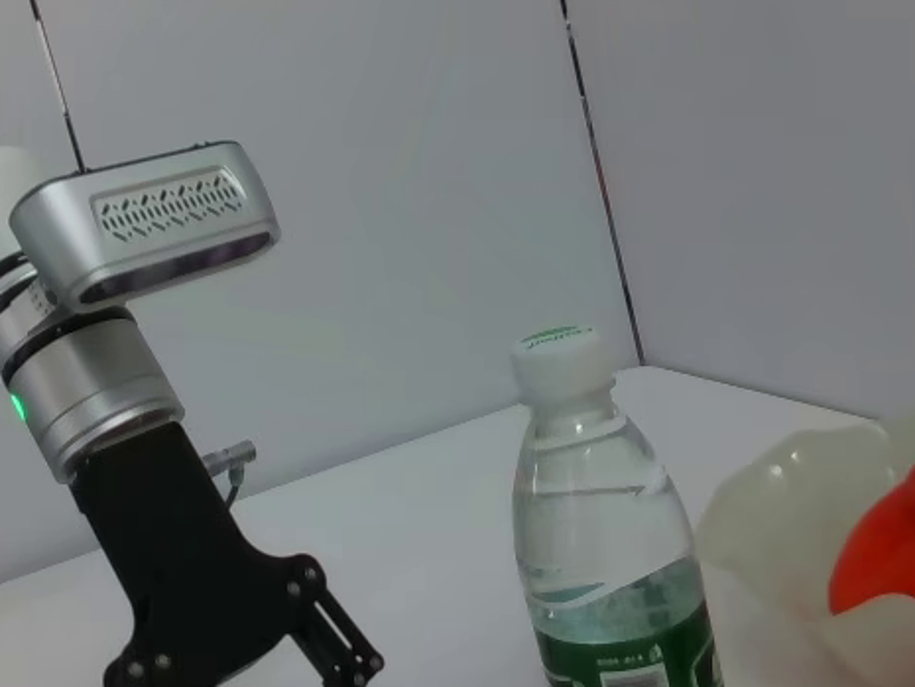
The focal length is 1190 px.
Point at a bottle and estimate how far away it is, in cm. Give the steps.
Location: (609, 593)
Opposite edges: (519, 566), (690, 527)
Size in pixels = sqrt((690 - 519)**2 + (566 - 527)**2) = 175 px
Physical size ~ 5.9 cm
Depth = focal length * physical size / size in pixels = 1190 * 5.9 / 175 = 40.1 cm
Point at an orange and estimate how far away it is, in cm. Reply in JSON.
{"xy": [904, 542], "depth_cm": 47.1}
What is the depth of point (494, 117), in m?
0.96
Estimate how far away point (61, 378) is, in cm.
43.1
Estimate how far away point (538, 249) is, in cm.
97.9
